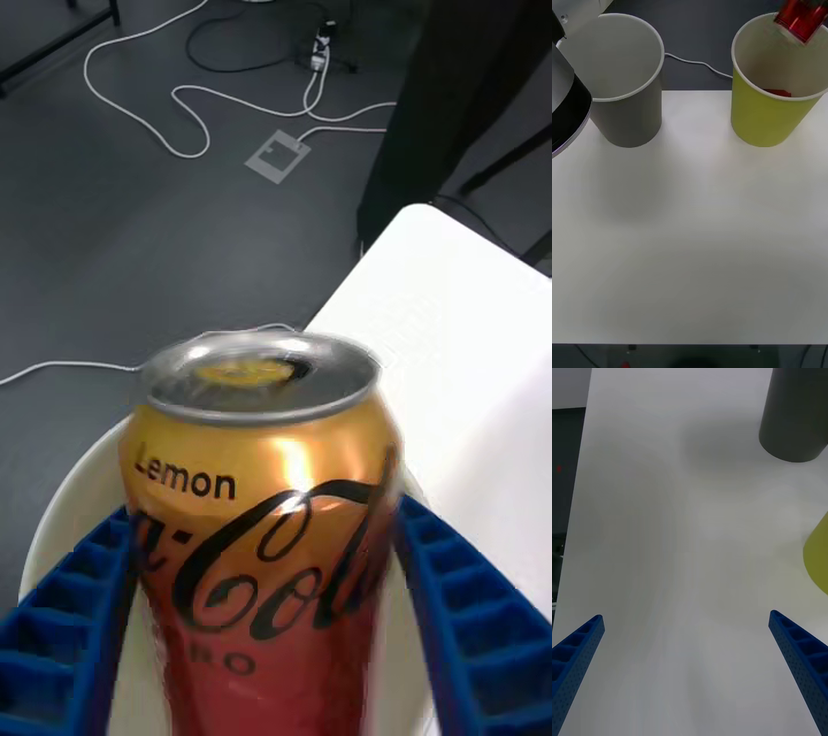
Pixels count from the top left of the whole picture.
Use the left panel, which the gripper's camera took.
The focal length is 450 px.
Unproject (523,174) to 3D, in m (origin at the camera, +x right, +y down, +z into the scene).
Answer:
(0.959, -0.754, 1.718)

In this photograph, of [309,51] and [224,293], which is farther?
[309,51]

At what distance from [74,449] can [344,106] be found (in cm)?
165.1

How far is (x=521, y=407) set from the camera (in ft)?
1.775

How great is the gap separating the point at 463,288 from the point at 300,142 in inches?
54.08

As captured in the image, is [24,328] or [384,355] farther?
[24,328]

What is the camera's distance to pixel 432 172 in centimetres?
112.3

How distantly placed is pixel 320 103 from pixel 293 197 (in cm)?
51.4

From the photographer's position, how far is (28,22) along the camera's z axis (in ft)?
6.012

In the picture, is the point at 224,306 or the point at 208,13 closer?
the point at 224,306

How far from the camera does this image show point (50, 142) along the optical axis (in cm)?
162.8

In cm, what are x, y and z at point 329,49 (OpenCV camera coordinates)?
(24.1, -140.4, 195.3)

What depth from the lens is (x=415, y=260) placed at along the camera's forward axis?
0.614 metres

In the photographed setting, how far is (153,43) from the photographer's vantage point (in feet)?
6.188

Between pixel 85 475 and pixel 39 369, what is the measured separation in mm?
1187

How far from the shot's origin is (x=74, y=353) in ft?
4.288

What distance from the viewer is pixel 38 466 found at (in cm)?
117.2

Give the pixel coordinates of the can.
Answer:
[271,529]
